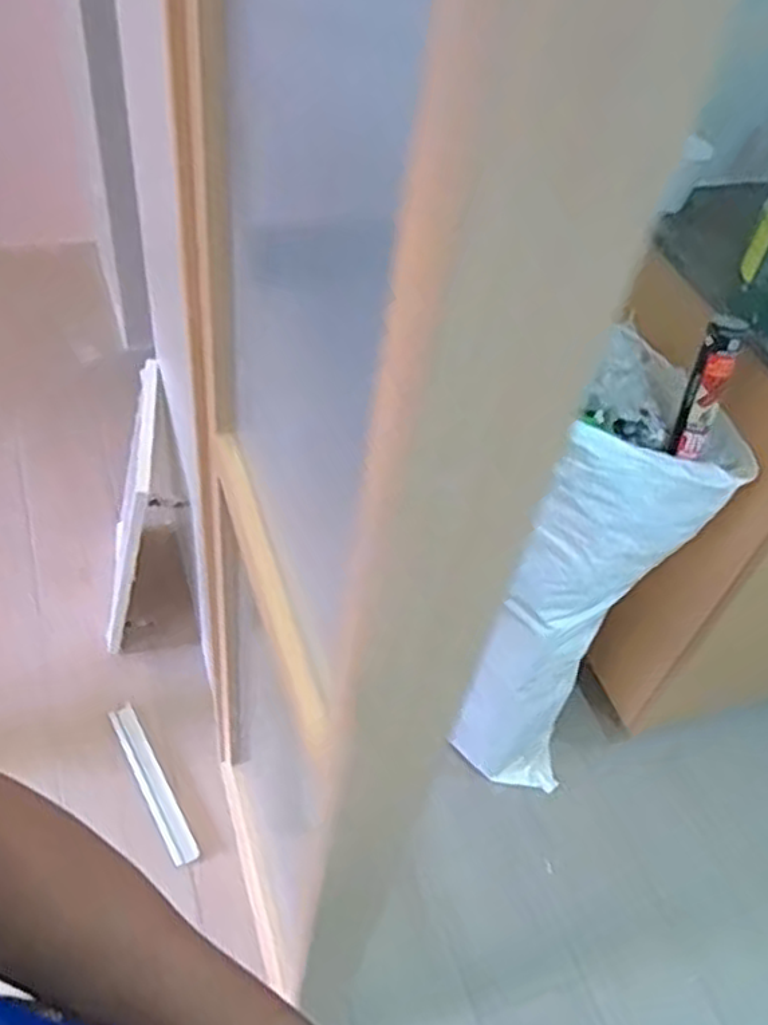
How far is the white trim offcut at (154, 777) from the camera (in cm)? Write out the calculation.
Opposite edges: (118, 709), (191, 866)
True span ≈ 32.5 cm
Span in the image = √((191 - 118)² + (866 - 709)²) = 173 px
Focal length ≈ 840 px
Depth = focal length × true span / span in the image = 840 × 32.5 / 173 = 157.8 cm
